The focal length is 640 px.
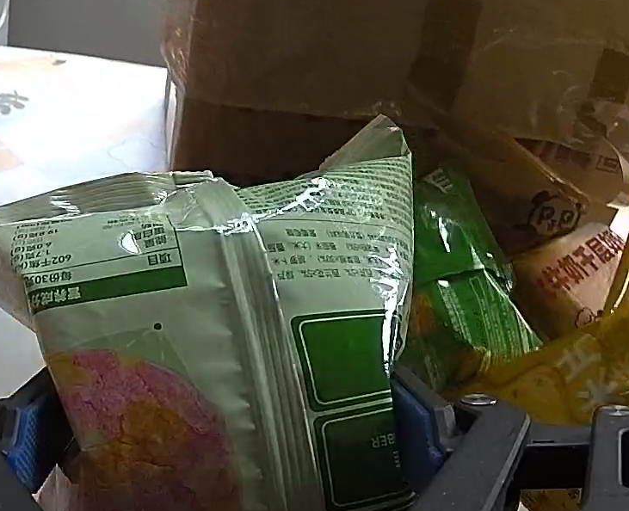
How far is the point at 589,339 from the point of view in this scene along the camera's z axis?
0.738 feet

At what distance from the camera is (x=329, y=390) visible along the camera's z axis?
0.12 m

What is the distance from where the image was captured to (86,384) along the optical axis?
0.349 ft

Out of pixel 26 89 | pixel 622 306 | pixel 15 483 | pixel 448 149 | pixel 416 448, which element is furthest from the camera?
pixel 26 89

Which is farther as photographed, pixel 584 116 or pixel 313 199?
pixel 584 116

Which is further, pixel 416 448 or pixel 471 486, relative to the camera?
pixel 416 448

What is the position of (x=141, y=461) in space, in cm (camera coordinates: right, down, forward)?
(-3.0, 3.7, 10.7)

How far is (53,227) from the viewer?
0.11 m

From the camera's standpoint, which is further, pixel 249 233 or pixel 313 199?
pixel 313 199

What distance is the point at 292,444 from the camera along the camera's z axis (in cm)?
11.3

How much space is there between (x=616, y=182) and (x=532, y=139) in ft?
0.28

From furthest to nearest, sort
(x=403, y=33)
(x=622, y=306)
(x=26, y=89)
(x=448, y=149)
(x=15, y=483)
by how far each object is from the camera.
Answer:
(x=26, y=89) > (x=448, y=149) > (x=403, y=33) > (x=622, y=306) > (x=15, y=483)

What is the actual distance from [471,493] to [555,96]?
0.30 meters

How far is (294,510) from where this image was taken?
0.11 m

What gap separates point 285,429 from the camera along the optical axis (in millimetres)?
113

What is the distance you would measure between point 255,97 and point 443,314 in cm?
13.7

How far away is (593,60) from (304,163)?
6.74 inches

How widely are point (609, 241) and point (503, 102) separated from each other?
10.6 centimetres

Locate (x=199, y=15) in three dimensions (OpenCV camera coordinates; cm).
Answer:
(-5.1, -11.0, 27.8)

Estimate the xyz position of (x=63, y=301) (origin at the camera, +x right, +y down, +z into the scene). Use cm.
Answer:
(-4.4, 0.9, 10.8)

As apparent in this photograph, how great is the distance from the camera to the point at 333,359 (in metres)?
0.12

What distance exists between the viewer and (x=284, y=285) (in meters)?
0.12

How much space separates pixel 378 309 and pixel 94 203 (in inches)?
2.37
